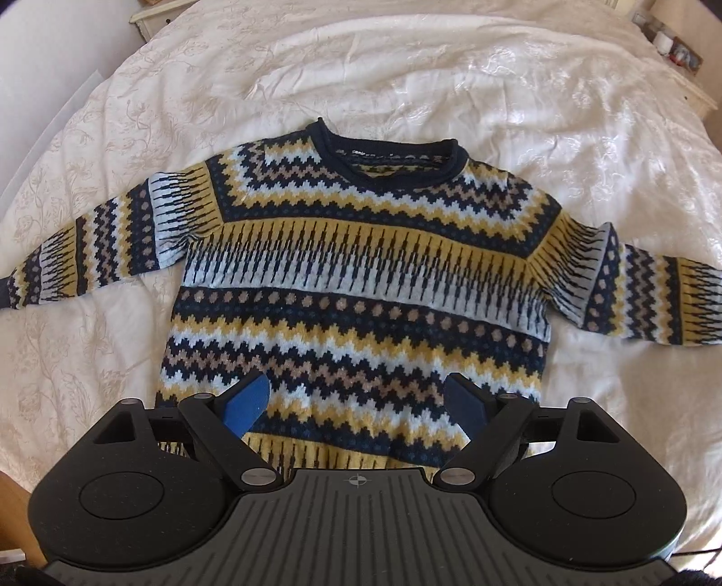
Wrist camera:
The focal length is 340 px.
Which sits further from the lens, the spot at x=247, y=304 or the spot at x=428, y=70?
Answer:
The spot at x=428, y=70 lies farther out.
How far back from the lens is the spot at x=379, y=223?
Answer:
Maybe 35 centimetres.
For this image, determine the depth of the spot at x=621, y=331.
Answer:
About 29 centimetres.
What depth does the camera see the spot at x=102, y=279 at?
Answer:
It's about 33 centimetres away.
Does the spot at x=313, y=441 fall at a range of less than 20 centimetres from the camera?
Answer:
nope
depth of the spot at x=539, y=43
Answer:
Approximately 51 centimetres.
